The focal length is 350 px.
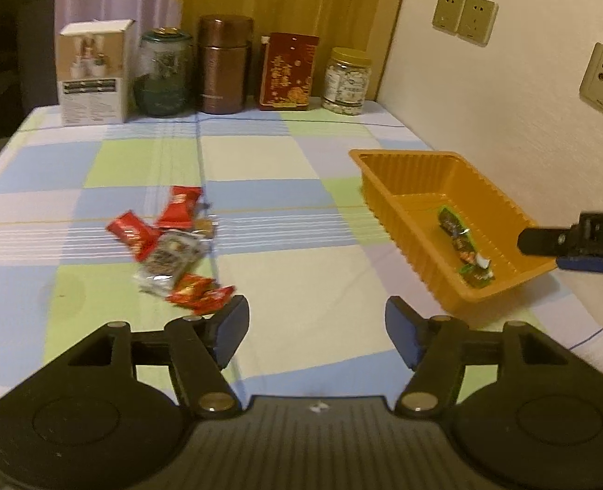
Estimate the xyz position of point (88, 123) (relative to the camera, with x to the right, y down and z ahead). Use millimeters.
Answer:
(-403, -217, 534)

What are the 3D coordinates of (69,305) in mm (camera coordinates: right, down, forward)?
(-224, 63, 280)

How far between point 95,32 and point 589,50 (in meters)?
0.769

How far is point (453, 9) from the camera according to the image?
520 millimetres

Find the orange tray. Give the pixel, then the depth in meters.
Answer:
(402, 166), 0.484 meters

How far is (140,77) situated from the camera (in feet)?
1.797

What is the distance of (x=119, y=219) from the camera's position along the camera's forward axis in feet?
1.119

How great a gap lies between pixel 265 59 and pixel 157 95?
217 mm

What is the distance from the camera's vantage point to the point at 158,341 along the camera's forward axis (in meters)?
0.090

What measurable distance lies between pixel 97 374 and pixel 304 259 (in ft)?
1.059

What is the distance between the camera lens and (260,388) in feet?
0.865

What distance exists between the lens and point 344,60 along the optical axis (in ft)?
2.148

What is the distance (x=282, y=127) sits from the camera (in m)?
0.629

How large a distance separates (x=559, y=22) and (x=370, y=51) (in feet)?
1.597

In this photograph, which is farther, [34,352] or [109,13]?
[109,13]

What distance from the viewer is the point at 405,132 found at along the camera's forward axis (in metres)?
0.709

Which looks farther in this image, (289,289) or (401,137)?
(401,137)

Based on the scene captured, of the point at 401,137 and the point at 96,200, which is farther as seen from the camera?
the point at 401,137

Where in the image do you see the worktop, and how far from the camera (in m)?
[281, 166], 0.525 m
